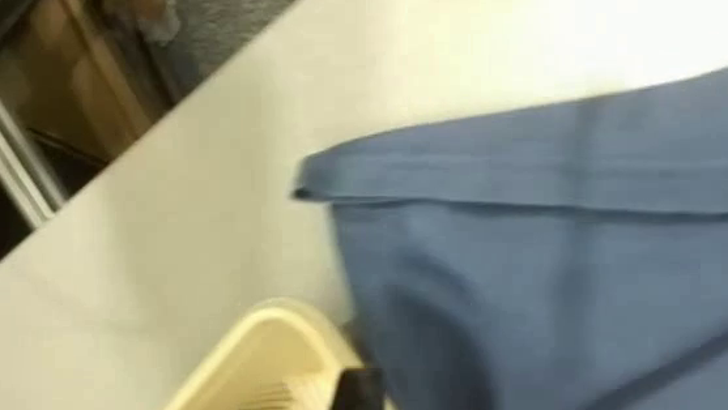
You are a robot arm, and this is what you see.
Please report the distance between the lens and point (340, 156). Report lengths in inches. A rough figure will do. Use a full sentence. From the viewpoint of this photo, point (340, 156) is 15 inches away.
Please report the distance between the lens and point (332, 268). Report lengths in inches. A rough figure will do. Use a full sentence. From the viewpoint of this photo, point (332, 268) is 15 inches away.
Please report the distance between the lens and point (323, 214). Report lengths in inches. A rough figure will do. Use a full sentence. From the viewpoint of this photo, point (323, 214) is 15 inches away.
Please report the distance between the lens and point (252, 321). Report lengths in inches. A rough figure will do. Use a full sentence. From the viewpoint of this photo, point (252, 321) is 14 inches away.
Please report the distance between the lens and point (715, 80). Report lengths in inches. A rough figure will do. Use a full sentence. From the viewpoint of this photo, point (715, 80) is 11 inches away.
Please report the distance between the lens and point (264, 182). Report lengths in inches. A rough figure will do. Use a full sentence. From the viewpoint of this photo, point (264, 182) is 16 inches away.
